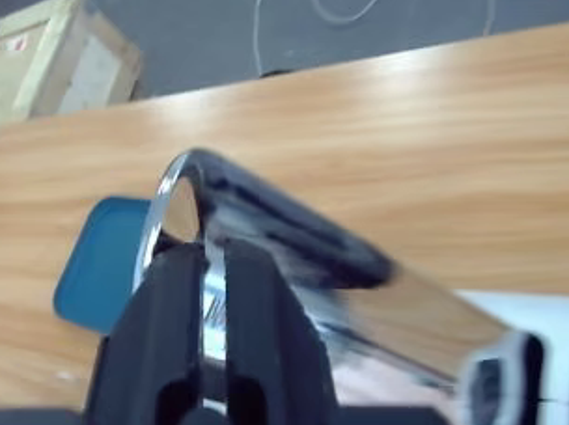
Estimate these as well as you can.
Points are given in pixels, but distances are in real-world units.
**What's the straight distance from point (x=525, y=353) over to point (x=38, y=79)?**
171.1 cm

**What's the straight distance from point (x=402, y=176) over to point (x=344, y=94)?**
12.5 cm

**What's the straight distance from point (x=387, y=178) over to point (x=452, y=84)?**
10.2 cm

